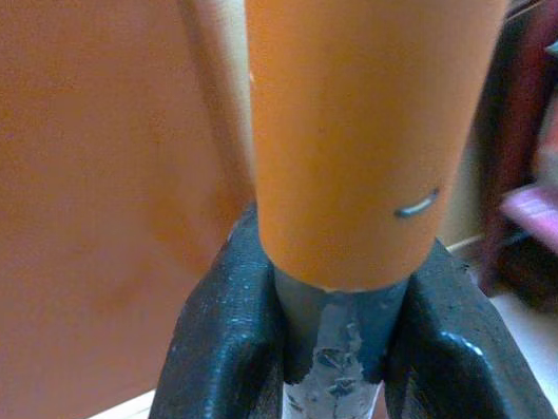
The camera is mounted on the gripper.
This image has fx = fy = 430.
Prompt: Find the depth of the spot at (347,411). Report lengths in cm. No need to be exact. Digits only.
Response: 8

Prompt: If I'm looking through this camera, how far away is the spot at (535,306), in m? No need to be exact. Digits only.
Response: 0.88

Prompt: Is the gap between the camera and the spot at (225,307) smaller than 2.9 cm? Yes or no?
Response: no

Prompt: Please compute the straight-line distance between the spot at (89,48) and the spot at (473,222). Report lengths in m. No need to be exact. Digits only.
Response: 0.80

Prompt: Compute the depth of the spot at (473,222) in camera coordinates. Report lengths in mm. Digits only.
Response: 920

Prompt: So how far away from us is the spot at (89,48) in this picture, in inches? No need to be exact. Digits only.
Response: 21

